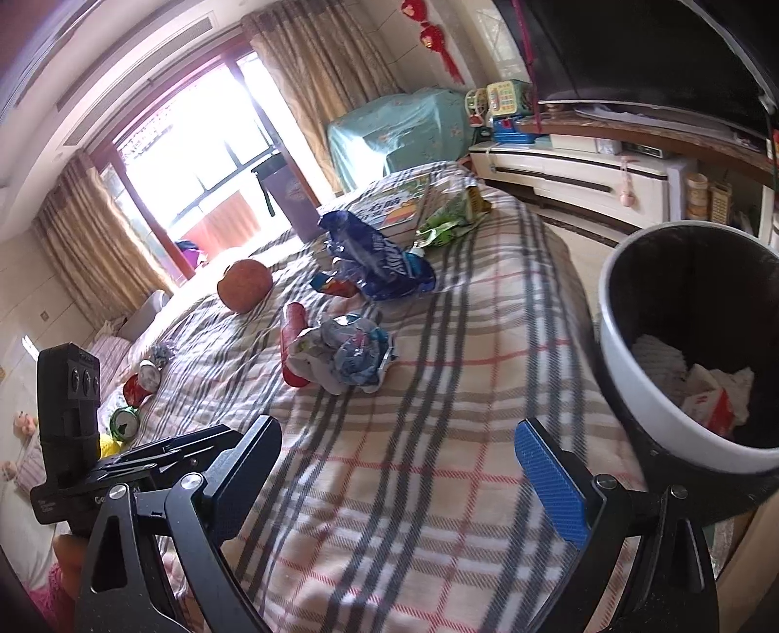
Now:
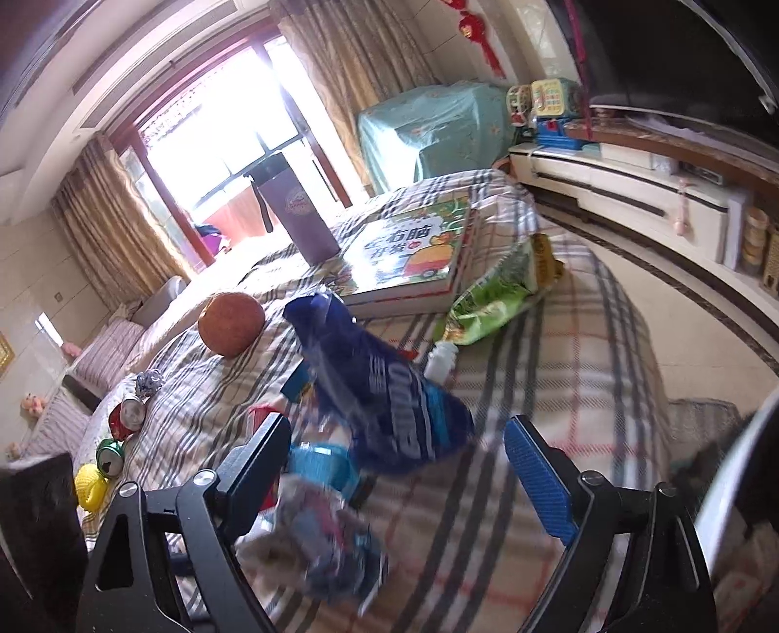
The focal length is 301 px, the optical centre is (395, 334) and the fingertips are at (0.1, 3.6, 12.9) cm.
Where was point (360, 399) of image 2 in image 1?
[369, 252]
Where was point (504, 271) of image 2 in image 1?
[450, 210]
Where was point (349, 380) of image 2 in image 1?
[363, 245]
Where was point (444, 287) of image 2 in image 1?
[412, 226]
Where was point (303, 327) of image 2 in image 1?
[330, 226]
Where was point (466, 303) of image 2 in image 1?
[426, 227]
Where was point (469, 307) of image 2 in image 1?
[428, 228]
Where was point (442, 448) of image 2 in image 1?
[417, 274]
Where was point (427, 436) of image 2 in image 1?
[408, 269]
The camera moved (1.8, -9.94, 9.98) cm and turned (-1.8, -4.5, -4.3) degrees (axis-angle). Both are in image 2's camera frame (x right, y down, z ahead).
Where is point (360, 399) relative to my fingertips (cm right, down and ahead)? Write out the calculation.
In image 1: (369, 252)
Lens distortion: small
With the camera's turn undone = (369, 252) rotated by (1.8, 4.5, 4.3) degrees = (399, 241)
Shift in y = 241 - 399 = -158 px
Pixels from centre = 241 - 334 = -93 px
Depth = (focal length · move down - pixels from centre · move ahead) / shift = (301 · (-9.94) - (-93) · 9.98) / (-158) = (-2991.94 - (-928.14)) / (-158) = -2063.8 / (-158) = 13.1 cm
Right of the camera = (x - centre x) · depth / focal length = (360 - 395) · 13.1 / 301 = -1.5 cm
Down from the camera = (y - centre y) · depth / focal length = (399 - 334) · 13.1 / 301 = 2.8 cm
Offset = (right, down, depth) - fingertips = (-1.5, 2.8, 13.1) - (0.1, 3.6, 12.9) = (-1.6, -0.8, 0.2) cm
Would the fingertips close on that exact spot? yes
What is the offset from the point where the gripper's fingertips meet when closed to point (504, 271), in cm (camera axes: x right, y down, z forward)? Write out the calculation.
In image 1: (450, 210)
Lens distortion: too large to triangulate
Depth ≈ 20.4 cm
Right of the camera ≈ 7.9 cm
Down from the camera ≈ -4.6 cm
Offset = (right, down, depth) - fingertips = (7.9, -4.6, 20.4) - (0.1, 3.6, 12.9) = (7.8, -8.2, 7.5) cm
Would the fingertips close on that exact spot? no
